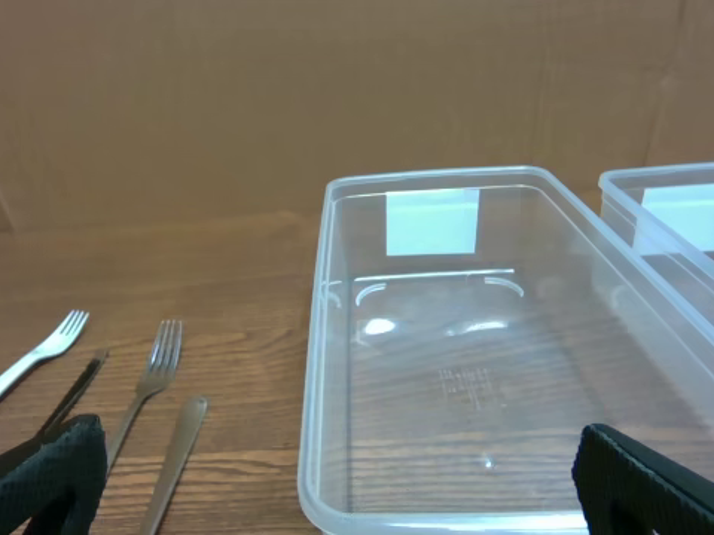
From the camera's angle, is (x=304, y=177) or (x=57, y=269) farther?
(x=304, y=177)

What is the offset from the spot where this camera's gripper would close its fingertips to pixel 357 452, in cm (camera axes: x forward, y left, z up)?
(19.6, -0.4, -7.8)

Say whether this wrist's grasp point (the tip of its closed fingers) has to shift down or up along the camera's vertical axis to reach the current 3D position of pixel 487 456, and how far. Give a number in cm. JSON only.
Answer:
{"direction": "down", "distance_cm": 7.7}

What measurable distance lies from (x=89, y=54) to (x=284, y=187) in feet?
0.837

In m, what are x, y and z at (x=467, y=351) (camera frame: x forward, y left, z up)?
(0.365, -0.083, -0.063)

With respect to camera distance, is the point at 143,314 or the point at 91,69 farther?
the point at 91,69

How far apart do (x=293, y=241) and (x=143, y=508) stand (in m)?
0.327

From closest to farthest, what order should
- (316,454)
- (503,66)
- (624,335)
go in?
(316,454) → (624,335) → (503,66)

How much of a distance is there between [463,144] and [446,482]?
0.421 meters

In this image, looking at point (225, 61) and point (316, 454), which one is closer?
point (316, 454)

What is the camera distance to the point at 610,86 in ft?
1.837

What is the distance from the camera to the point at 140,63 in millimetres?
520

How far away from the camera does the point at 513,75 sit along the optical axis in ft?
1.797

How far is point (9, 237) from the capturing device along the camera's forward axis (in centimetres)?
60.3

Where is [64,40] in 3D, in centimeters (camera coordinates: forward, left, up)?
(50.4, 31.2, 24.2)

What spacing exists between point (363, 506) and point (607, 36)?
541mm

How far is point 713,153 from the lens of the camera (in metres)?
0.607

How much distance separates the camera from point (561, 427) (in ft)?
0.983

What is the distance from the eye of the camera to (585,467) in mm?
94

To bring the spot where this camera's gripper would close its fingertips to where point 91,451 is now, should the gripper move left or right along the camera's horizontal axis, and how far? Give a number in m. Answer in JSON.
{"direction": "left", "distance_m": 0.046}

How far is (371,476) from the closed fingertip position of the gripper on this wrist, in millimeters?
201

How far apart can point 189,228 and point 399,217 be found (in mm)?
294

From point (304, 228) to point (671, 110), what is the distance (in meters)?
0.456

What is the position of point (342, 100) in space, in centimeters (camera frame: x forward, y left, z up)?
(55.2, 1.7, 19.1)

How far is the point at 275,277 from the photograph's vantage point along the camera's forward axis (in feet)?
1.559

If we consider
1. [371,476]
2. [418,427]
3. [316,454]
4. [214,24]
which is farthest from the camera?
[214,24]

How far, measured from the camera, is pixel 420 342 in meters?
0.377
